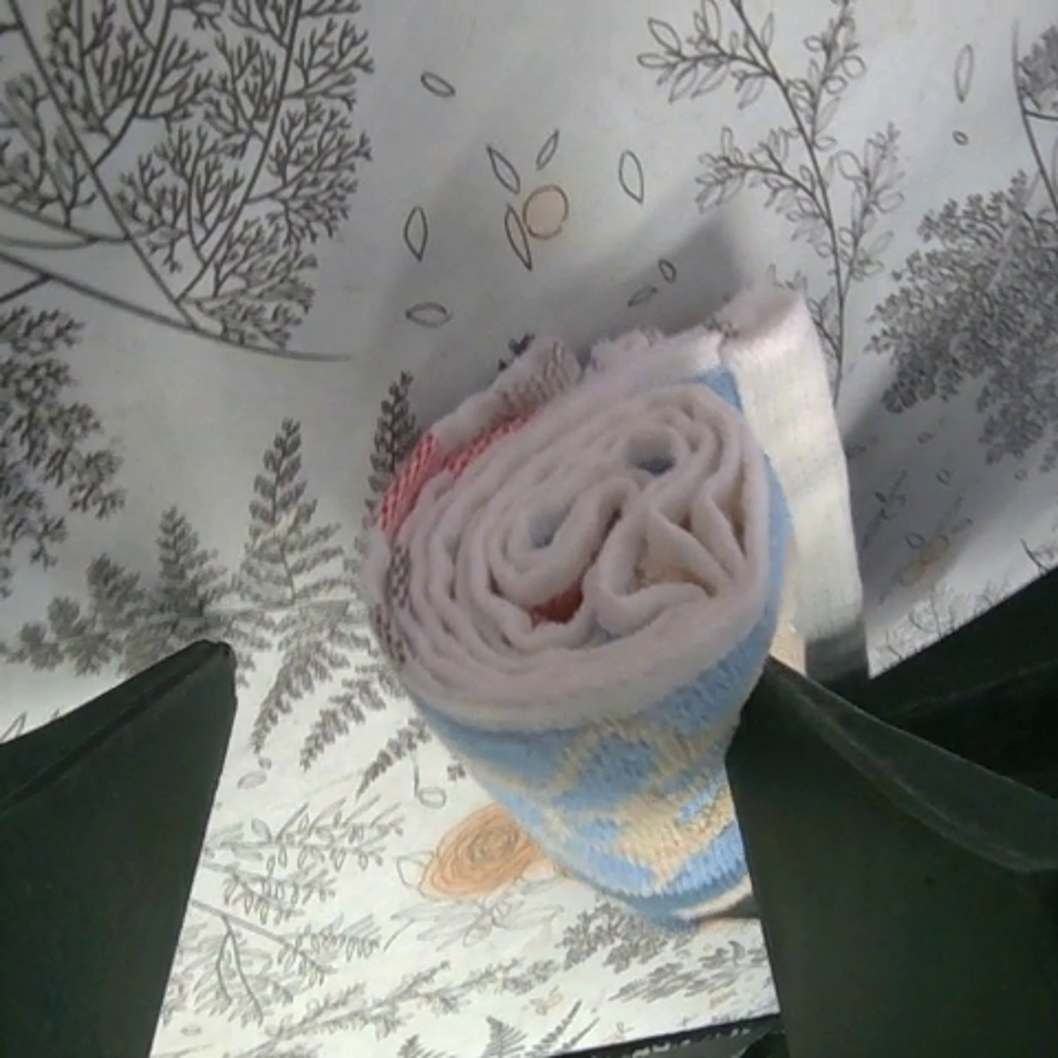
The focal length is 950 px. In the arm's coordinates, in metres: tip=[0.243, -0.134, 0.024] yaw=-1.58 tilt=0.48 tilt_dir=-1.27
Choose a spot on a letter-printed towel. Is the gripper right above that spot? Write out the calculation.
Letter-printed towel: pixel (587, 598)
Spot straight below the gripper: (472, 662)
Error right in the image: about 0.008 m
Error up in the image: about 0.028 m
Image right, in the arm's axes = (cos(yaw), sin(yaw)) = (cos(-1.58), sin(-1.58)) = (-0.009, -1.000)
Image up, in the arm's axes = (-sin(yaw), cos(yaw)) = (1.000, -0.009)
Move = error right * image right + error up * image up = 0.008 * (-0.009, -1.000) + 0.028 * (1.000, -0.009) = (0.028, -0.008) m
Target = tip + move = (0.243, -0.134) + (0.028, -0.008) = (0.271, -0.142) m
Distance to move = sqrt(0.028^2 + (-0.008)^2) = 0.029 m
Lined up (within 0.02 m)? 0.029 >= 0.02, so no
